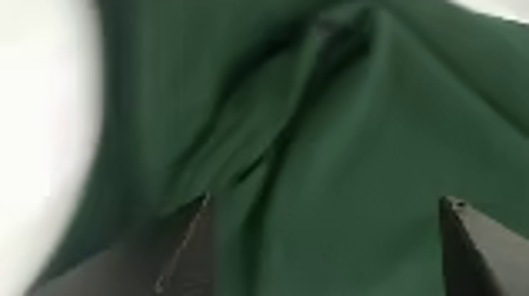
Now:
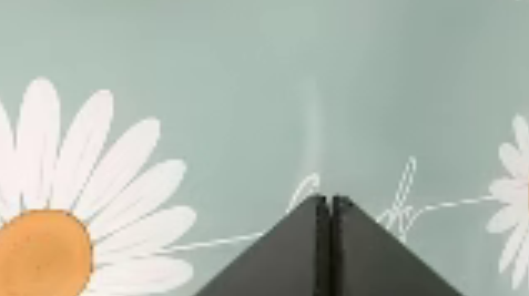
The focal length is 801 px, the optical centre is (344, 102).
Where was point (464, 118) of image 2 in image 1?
out of view
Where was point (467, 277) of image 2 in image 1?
out of view
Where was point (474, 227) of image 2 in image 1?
out of view
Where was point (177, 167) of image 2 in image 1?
out of view
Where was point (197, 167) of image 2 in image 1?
out of view
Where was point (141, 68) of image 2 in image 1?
out of view
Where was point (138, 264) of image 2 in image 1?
out of view
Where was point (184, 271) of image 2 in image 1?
out of view
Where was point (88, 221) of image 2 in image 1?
out of view
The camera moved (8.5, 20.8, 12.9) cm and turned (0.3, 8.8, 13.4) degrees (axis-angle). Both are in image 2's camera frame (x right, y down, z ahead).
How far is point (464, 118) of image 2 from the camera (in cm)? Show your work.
Same point in image 1: out of view, so can't triangulate
Depth by eye ~ 40.4 cm
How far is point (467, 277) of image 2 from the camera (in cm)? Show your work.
Same point in image 1: out of view, so can't triangulate
Depth by eye ~ 41.9 cm
